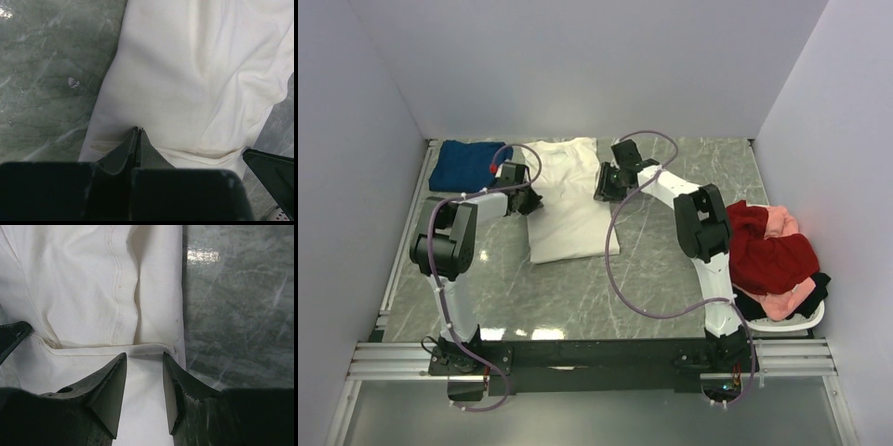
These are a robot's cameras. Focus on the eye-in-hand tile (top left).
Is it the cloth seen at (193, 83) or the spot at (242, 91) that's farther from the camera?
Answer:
Of the cloth seen at (193, 83) and the spot at (242, 91), the one farther from the camera is the spot at (242, 91).
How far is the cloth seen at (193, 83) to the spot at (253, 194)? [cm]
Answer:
As the crow flies, the cloth seen at (193, 83) to the spot at (253, 194) is 32.8 cm.
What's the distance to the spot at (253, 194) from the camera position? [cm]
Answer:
Relative to the camera, the spot at (253, 194) sits at a depth of 36.0 cm.
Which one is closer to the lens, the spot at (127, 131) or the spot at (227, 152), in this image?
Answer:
Of the spot at (127, 131) and the spot at (227, 152), the camera is closer to the spot at (127, 131).
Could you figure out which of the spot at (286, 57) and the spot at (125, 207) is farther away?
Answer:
When the spot at (286, 57) and the spot at (125, 207) are compared by camera distance, the farther is the spot at (286, 57).
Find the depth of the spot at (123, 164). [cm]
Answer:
The spot at (123, 164) sits 7.7 cm from the camera.
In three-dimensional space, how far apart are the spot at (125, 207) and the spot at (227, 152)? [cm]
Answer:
A string stretched from the spot at (125, 207) to the spot at (227, 152) would measure 19.6 cm.
